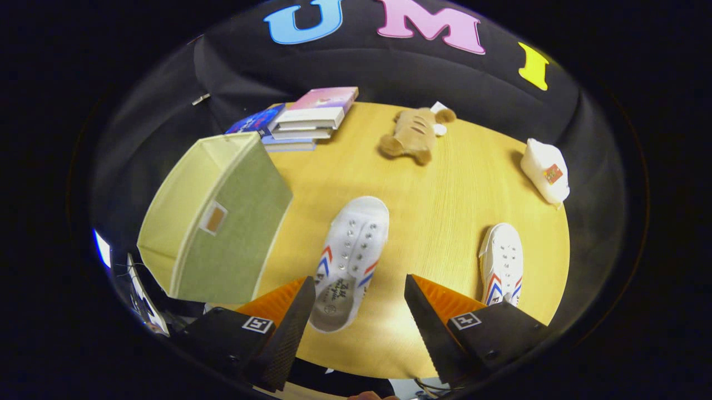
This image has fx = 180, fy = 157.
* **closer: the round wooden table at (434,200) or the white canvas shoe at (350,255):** the white canvas shoe
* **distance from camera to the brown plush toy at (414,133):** 361 mm
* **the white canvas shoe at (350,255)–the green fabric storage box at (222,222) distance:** 175 mm
